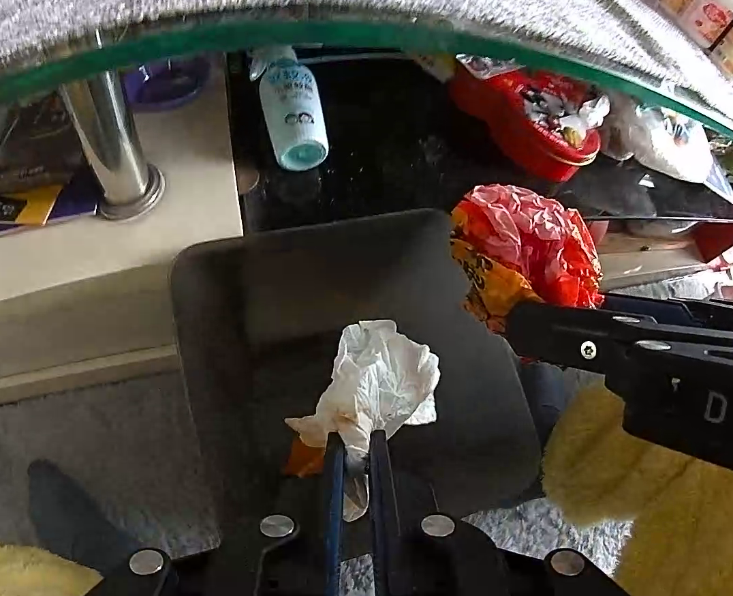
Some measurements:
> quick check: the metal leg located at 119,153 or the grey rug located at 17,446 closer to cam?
the metal leg
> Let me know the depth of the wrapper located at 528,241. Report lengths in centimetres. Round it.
14 cm
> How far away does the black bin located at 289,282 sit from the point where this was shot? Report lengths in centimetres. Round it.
24 cm
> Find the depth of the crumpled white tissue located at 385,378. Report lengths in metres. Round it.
0.12 m
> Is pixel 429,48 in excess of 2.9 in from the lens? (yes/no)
yes
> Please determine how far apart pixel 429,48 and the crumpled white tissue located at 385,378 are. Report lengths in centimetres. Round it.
12 cm
